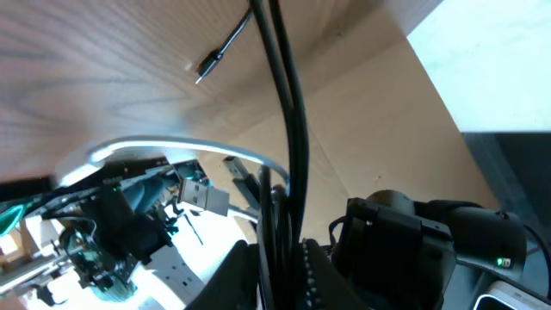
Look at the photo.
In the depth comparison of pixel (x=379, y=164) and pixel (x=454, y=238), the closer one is pixel (x=454, y=238).
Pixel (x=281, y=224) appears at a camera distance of 104 mm.
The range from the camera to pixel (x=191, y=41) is 232 mm.
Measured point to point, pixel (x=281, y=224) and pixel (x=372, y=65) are 922 mm apart.
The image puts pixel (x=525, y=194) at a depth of 845 mm.
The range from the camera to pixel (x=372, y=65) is 913 mm.
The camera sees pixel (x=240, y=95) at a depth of 486 mm.
